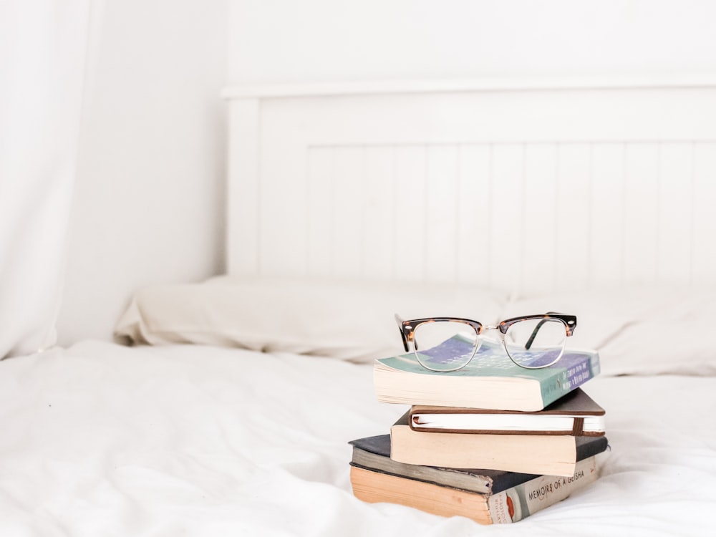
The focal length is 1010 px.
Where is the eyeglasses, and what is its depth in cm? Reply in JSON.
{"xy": [470, 339], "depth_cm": 92.7}
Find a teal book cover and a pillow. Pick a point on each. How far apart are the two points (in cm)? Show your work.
Teal book cover: pixel (503, 366), depth ≈ 81.9 cm
Pillow: pixel (295, 313), depth ≈ 145.2 cm
Difference in the image plane ≈ 20.9 cm
Depth difference = 145.2 − 81.9 = 63.3 cm
Straight-line distance = √(difference in the image plane² + depth difference²) = √(20.9² + 63.3²) = 66.7 cm
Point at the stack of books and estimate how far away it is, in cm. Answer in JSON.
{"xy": [482, 437], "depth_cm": 78.5}
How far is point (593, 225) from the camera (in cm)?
171.4
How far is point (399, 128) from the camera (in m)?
1.80
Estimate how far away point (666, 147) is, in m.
1.69
